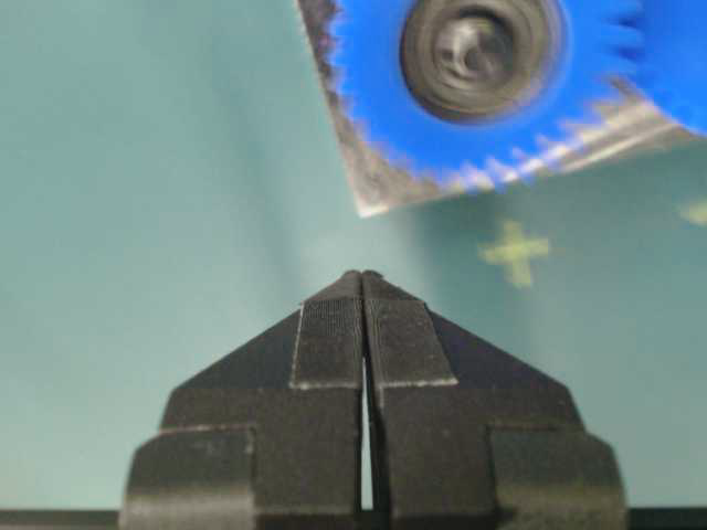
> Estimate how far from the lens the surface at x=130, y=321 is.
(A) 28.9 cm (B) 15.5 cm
A
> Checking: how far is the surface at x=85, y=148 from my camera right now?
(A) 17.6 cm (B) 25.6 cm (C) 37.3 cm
B
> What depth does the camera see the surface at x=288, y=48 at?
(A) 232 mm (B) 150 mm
A
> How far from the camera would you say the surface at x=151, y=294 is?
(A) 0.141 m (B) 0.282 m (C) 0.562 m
B
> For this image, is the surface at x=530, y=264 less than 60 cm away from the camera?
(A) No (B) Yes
B
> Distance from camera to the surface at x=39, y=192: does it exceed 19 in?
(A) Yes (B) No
B
